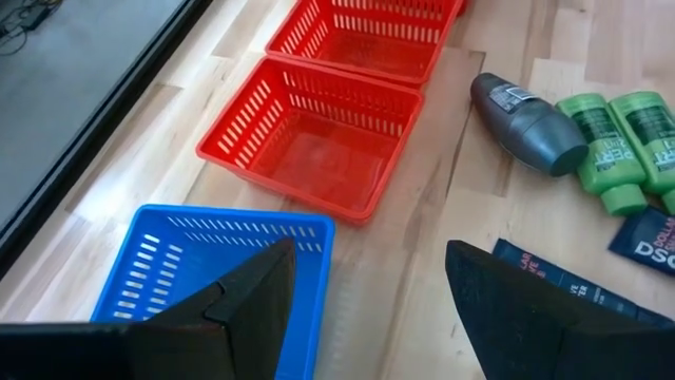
Report the depth value at the spot at pixel column 324, row 295. (in inches)
Answer: 8.0
Between the spot at pixel column 245, row 285 and the spot at pixel column 637, row 37, how much farther out is the latter in inches?
Answer: 9.5
Tell me whether the spot at pixel column 175, row 207 is closer to the camera than the spot at pixel column 546, row 39. Yes or no?
Answer: yes
Please report the distance between the lens and the spot at pixel column 653, row 167. (in inches)
Answer: 9.3
distance from camera to the spot at pixel column 111, row 138 in inches?
Answer: 14.8
